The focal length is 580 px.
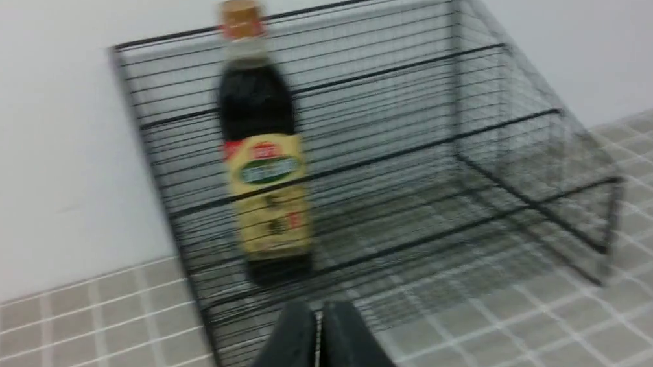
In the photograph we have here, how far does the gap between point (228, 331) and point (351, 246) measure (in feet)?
0.544

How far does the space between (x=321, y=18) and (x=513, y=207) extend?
306mm

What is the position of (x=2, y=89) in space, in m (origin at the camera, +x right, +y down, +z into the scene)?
(-0.282, -0.081, 0.504)

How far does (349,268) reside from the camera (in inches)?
23.56

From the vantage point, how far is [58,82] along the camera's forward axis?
520 millimetres

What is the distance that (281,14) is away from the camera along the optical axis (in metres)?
0.563

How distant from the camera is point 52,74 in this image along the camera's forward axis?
0.514 metres

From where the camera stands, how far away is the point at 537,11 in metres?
0.680

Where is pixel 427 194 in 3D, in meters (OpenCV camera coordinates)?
(0.123, 0.013, 0.715)

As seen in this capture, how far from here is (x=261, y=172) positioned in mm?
459

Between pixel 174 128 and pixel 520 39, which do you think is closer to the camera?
pixel 174 128

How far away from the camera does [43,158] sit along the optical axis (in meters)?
0.545

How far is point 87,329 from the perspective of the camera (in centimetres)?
54.8

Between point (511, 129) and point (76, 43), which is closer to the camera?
point (76, 43)

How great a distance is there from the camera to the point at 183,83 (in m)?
0.561

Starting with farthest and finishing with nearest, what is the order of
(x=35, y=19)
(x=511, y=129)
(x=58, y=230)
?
(x=511, y=129)
(x=58, y=230)
(x=35, y=19)

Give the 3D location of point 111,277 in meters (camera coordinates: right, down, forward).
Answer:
(-0.230, 0.100, 0.617)

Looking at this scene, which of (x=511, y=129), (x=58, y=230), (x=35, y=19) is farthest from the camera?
(x=511, y=129)

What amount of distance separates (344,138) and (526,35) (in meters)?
0.244

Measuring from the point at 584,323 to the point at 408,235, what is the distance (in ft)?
0.636

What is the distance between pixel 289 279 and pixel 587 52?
481 mm

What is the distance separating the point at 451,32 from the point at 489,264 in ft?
0.833
